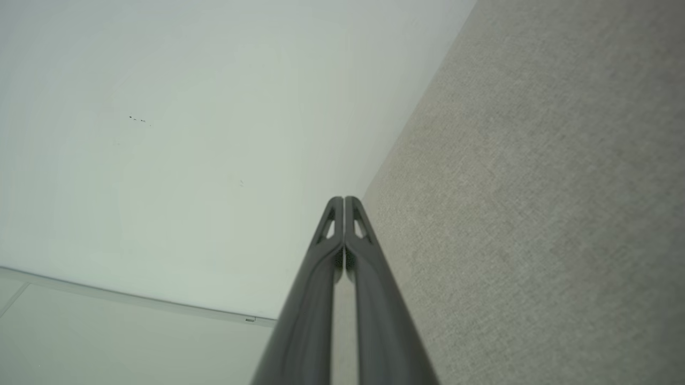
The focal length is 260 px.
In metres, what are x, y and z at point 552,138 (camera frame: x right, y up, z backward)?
(0.131, 0.032, -0.158)

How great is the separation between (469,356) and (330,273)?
15.1cm

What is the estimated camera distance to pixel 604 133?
0.132m

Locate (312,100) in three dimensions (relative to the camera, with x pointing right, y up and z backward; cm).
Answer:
(-6.1, 19.2, -55.5)

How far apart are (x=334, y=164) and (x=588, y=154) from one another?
20.57 inches

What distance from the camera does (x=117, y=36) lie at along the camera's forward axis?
0.450 meters

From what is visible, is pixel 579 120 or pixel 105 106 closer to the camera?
pixel 579 120

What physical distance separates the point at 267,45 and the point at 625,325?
0.582 meters

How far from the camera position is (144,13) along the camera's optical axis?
1.447 ft

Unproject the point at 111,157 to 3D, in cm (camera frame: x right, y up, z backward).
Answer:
(-53.1, 7.7, -58.9)

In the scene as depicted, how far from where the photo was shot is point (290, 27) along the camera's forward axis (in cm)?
48.4

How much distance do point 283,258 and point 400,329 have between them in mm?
800

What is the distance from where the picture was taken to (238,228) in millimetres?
743

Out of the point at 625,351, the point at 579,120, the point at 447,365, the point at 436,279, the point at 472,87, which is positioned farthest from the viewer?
the point at 472,87

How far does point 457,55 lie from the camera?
0.997ft

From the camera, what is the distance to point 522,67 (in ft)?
0.649

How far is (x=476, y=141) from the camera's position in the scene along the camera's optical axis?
22.0 cm

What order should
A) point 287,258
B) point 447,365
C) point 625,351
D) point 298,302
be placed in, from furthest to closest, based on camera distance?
point 287,258 > point 447,365 > point 625,351 > point 298,302

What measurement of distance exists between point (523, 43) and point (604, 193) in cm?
14.5

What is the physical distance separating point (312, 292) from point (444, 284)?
0.169 metres

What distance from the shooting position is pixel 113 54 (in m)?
0.466

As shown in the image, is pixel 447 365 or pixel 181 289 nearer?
pixel 447 365
